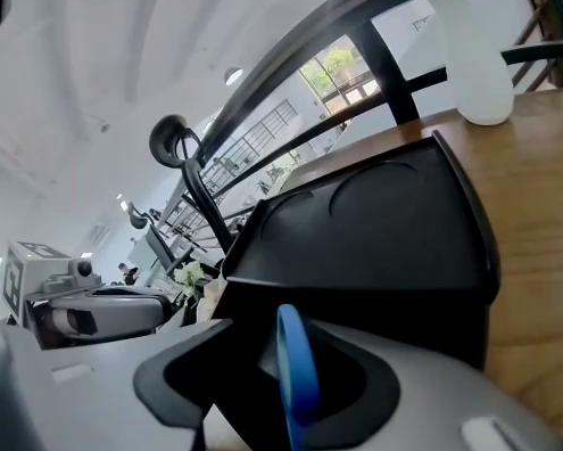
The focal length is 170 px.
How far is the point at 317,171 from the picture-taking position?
39.7 centimetres

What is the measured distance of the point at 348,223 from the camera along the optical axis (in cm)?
14.1

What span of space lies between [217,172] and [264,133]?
231.4cm

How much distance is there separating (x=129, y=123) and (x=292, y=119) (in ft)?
18.650

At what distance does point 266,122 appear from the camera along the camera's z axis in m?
6.022

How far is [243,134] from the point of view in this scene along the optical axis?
18.509ft

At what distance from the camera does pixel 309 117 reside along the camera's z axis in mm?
6603

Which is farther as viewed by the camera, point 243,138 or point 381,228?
point 243,138

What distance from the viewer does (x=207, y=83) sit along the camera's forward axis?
4.219m

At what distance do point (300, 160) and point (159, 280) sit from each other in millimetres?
7004

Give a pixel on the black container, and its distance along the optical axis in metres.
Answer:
[362, 235], 0.125 metres

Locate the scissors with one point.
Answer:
(297, 384)

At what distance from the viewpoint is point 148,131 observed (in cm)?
362.1

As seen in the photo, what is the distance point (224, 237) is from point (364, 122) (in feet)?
6.091

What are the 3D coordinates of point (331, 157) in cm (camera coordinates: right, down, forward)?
(12.2, -16.4, 40.0)

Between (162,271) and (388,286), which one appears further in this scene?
(162,271)

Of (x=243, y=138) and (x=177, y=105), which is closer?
(x=177, y=105)

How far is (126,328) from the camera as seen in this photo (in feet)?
0.290

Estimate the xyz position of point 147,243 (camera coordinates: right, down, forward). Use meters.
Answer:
(-1.288, 0.156, 1.377)
